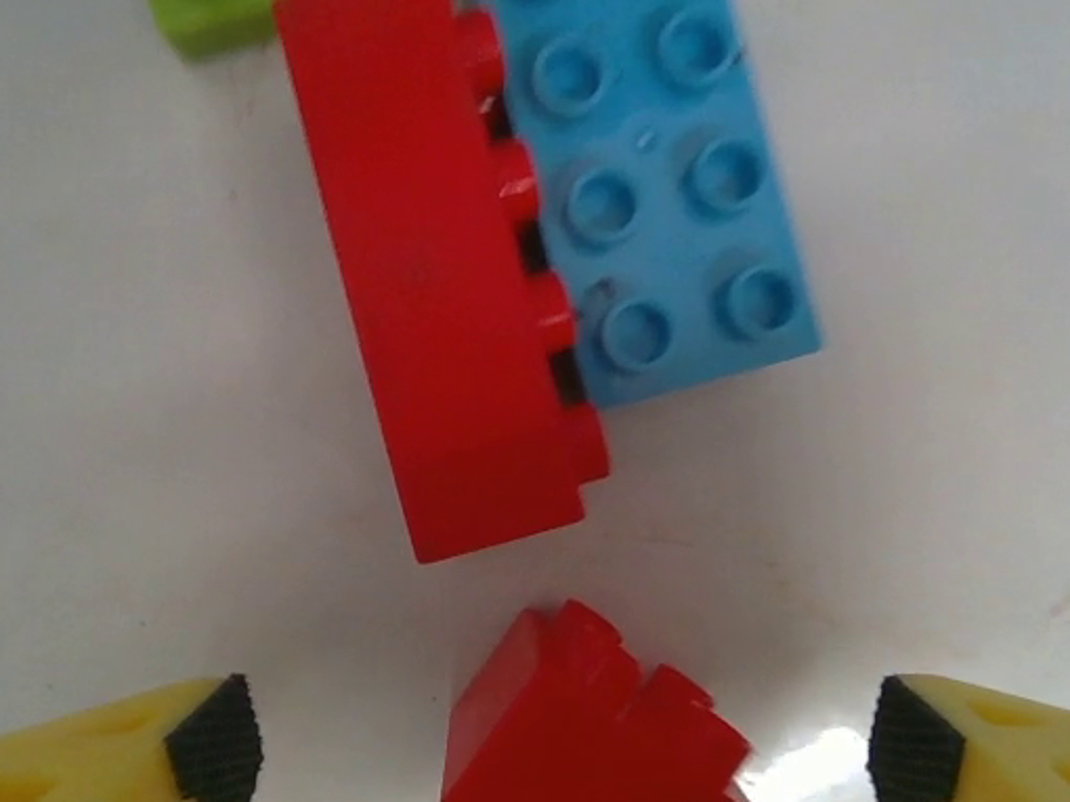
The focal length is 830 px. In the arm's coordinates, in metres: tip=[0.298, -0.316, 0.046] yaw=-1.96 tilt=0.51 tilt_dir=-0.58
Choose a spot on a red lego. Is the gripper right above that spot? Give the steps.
Red lego: at (399, 74)
Going straight down, the gripper lands at: (560, 717)
Offset right in the image ≈ -0.018 m
Offset up in the image ≈ 0.072 m
Image right, in the arm's axes = (cos(yaw), sin(yaw)) = (cos(-1.96), sin(-1.96)) = (-0.379, -0.925)
Image up, in the arm's axes = (-sin(yaw), cos(yaw)) = (0.925, -0.379)
Move = offset right × image right + offset up × image up = -0.018 × (-0.379, -0.925) + 0.072 × (0.925, -0.379) = (0.073, -0.011) m
New position = tip + move = (0.298, -0.316) + (0.073, -0.011) = (0.371, -0.327) m
Distance to move = √(0.073² + (-0.011)²) = 0.074 m
Lined up (within 0.02 m)? 0.074 ≥ 0.02, so no
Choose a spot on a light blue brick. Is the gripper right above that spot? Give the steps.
Light blue brick: at (632, 97)
Going straight down, the gripper lands at: (560, 717)
Offset right in the image ≈ 0.010 m
Offset up in the image ≈ 0.074 m
Image right, in the arm's axes = (cos(yaw), sin(yaw)) = (cos(-1.96), sin(-1.96)) = (-0.379, -0.925)
Image up, in the arm's axes = (-sin(yaw), cos(yaw)) = (0.925, -0.379)
Move = offset right × image right + offset up × image up = 0.010 × (-0.379, -0.925) + 0.074 × (0.925, -0.379) = (0.065, -0.037) m
New position = tip + move = (0.298, -0.316) + (0.065, -0.037) = (0.363, -0.353) m
Distance to move = √(0.065² + (-0.037)²) = 0.075 m
Lined up (within 0.02 m)? 0.075 ≥ 0.02, so no
